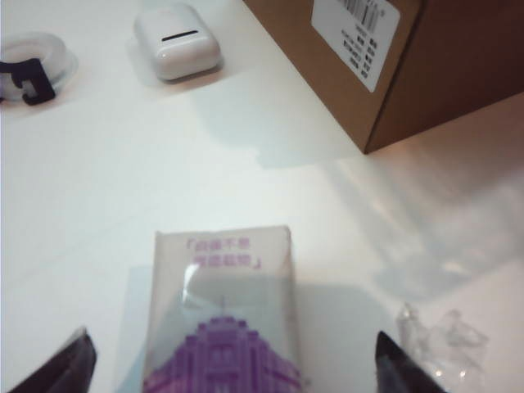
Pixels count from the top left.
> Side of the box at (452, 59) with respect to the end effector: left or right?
right
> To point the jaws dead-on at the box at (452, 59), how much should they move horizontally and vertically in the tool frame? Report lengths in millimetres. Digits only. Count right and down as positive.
92, -52
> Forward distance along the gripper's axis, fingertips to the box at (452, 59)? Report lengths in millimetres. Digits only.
117
